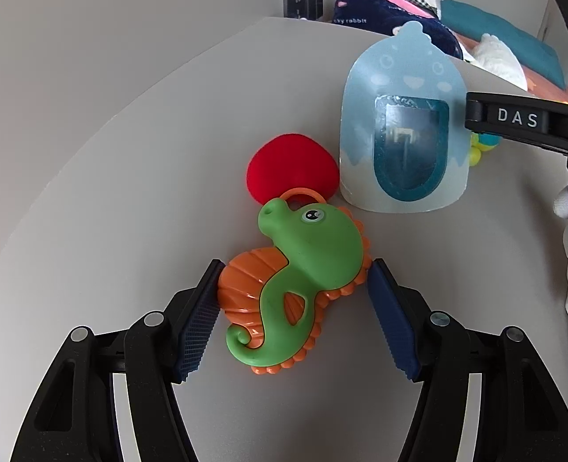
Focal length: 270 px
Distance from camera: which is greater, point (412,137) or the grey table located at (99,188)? The grey table located at (99,188) is further.
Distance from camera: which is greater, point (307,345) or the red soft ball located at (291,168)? The red soft ball located at (291,168) is further.
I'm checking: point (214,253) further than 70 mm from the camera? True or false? true
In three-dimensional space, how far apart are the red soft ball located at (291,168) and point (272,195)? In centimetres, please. Around 1.6 cm.
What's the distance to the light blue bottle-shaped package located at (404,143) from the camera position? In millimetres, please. The light blue bottle-shaped package located at (404,143) sits about 124 mm away.
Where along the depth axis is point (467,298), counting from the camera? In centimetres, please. Estimated at 11.4 cm.
